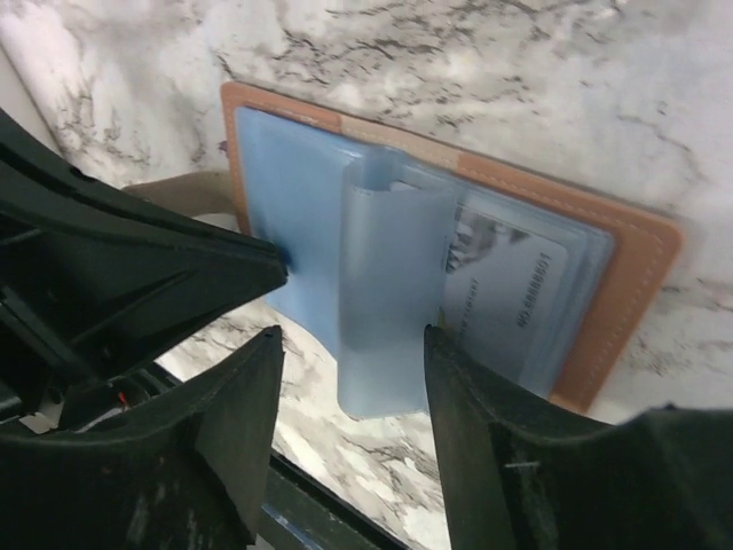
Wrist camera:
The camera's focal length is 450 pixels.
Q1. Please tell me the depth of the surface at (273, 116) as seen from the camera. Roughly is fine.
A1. Somewhere near 0.16 meters.

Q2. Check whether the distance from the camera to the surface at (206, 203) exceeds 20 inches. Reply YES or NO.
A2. NO

